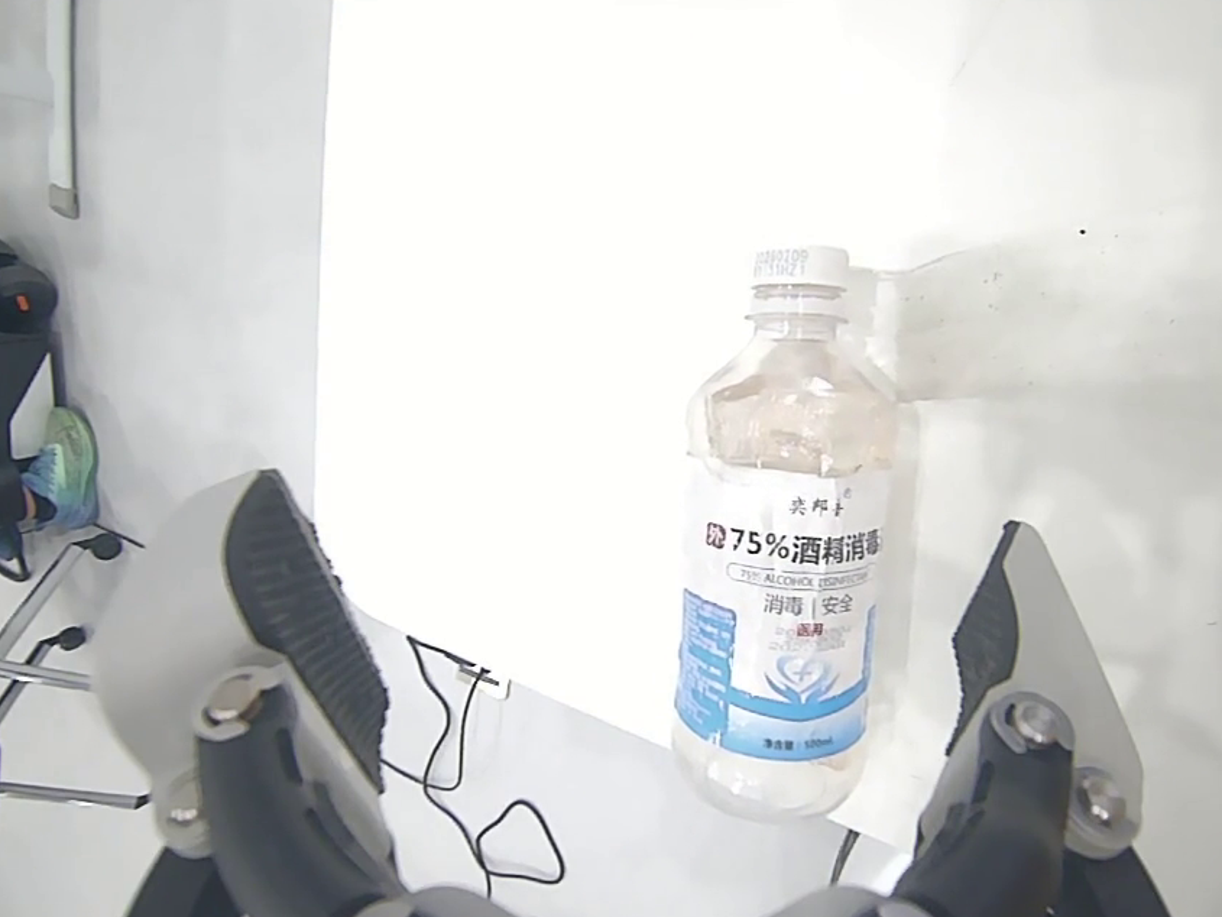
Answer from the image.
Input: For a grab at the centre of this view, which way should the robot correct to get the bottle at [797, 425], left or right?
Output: right
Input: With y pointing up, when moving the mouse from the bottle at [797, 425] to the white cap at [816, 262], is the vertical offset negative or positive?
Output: positive
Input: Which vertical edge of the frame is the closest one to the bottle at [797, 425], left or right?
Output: right
